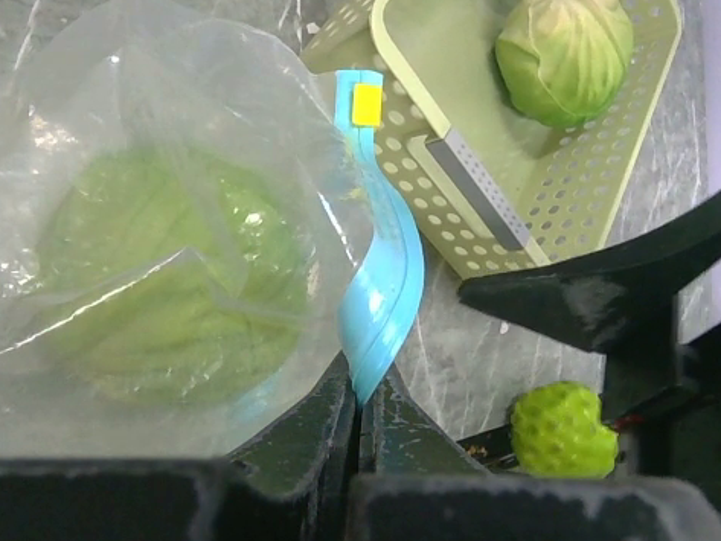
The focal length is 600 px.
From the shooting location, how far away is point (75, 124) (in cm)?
24.5

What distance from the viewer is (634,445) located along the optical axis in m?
0.234

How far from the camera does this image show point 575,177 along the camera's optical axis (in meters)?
0.422

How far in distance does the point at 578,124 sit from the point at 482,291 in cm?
21.9

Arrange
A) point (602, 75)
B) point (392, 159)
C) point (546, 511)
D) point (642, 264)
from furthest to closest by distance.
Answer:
1. point (602, 75)
2. point (392, 159)
3. point (642, 264)
4. point (546, 511)

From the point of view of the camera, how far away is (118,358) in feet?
0.828

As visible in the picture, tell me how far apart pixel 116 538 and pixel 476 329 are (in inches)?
15.64

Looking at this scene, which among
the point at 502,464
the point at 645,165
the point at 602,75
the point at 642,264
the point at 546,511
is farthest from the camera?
the point at 645,165

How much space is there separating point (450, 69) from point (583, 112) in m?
0.096

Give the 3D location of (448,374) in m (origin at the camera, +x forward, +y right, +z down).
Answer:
(0.399, 0.060, 0.070)

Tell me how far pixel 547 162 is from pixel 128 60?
1.040 ft

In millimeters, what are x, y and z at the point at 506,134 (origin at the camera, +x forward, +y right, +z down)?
(442, 109, -101)

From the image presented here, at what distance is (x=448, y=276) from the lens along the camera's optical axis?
1.320 ft

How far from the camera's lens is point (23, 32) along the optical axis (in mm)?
246

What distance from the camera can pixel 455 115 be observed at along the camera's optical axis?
1.331ft

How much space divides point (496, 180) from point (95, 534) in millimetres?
422

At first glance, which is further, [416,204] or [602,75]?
[602,75]

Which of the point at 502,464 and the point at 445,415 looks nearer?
the point at 445,415

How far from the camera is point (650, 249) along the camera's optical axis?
0.744 ft

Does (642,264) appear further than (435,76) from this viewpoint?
No

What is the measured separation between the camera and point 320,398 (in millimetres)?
109

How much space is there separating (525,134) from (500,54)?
0.069 metres

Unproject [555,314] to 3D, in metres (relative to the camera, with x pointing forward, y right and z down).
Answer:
(0.261, 0.087, 0.020)
